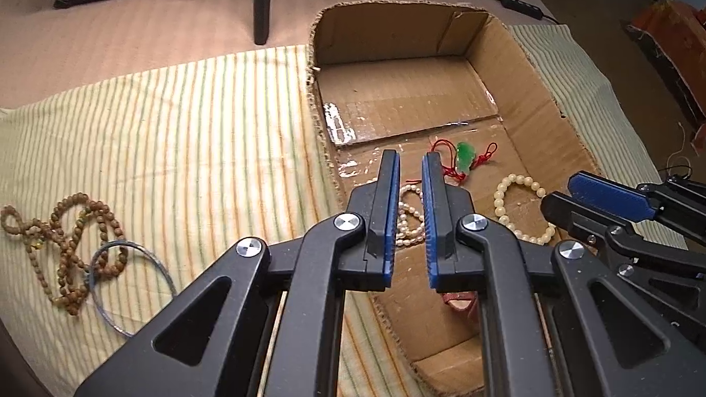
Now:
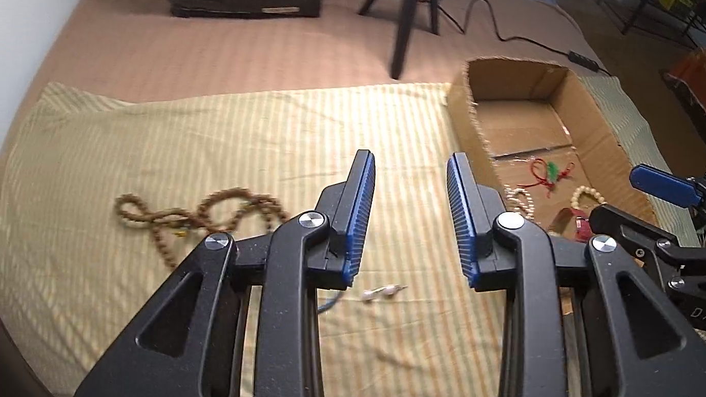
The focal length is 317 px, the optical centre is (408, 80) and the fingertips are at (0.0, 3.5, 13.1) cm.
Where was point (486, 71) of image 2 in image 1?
[357, 21]
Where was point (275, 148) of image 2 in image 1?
[114, 144]
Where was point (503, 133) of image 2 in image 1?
[389, 106]
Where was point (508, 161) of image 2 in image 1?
[394, 145]
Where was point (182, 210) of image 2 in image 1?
[38, 221]
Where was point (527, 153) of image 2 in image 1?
[427, 132]
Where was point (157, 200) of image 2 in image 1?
[26, 211]
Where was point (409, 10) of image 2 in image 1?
out of view
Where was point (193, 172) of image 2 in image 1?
[50, 179]
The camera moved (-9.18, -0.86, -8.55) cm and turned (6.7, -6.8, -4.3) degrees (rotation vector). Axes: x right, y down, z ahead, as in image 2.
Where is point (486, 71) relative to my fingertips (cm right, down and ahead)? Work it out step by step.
In image 1: (357, 21)
Lens distortion: small
Corrected for the turn = (357, 21) rotated by (-6.7, 6.8, 4.3) degrees = (399, 57)
Parallax in x = 399 - 486 = -87 px
Pixels from centre = 399 - 408 = -9 px
Depth = (focal length * move right - pixels from centre * move ahead) / parallax = (317 * (-9.18) - (-9) * (-8.55)) / (-87) = (-2910.06 - 76.95) / (-87) = -2987.01 / (-87) = 34.3 cm
Right of the camera = (x - centre x) * depth / focal length = (486 - 408) * 34.3 / 317 = 8.4 cm
Down from the camera = (y - centre y) * depth / focal length = (71 - 80) * 34.3 / 317 = -1.0 cm
Offset = (right, down, depth) - fingertips = (8.4, -1.0, 34.3) - (0.0, 3.5, 13.1) = (8.4, -4.5, 21.2) cm
Between the fingers? no
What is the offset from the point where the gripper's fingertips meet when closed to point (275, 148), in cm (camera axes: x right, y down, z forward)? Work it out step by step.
In image 1: (114, 144)
Lens distortion: too large to triangulate
Estimated depth ≈ 26.6 cm
Right of the camera ≈ -12.1 cm
Down from the camera ≈ 6.2 cm
Offset = (right, down, depth) - fingertips = (-12.1, 6.2, 26.6) - (0.0, 3.5, 13.1) = (-12.1, 2.7, 13.5) cm
Between the fingers? no
